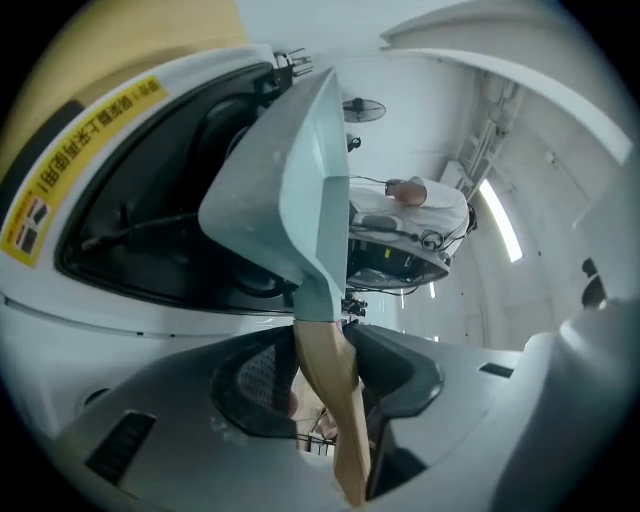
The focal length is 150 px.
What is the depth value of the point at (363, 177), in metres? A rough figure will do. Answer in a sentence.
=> The distance from the camera to the point at (363, 177) is 2.87 metres.
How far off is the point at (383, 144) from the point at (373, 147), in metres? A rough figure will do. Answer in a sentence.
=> The distance of the point at (373, 147) from the point at (383, 144) is about 0.19 metres.
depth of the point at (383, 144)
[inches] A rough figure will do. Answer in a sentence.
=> The point at (383, 144) has a depth from the camera of 88 inches.
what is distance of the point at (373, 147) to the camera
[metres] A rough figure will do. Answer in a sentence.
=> The z-distance from the camera to the point at (373, 147) is 2.32 metres.
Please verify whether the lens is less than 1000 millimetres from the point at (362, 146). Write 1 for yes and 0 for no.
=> 0
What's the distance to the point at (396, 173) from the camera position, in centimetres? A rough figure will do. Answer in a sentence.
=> The distance between the lens and the point at (396, 173) is 275 centimetres.
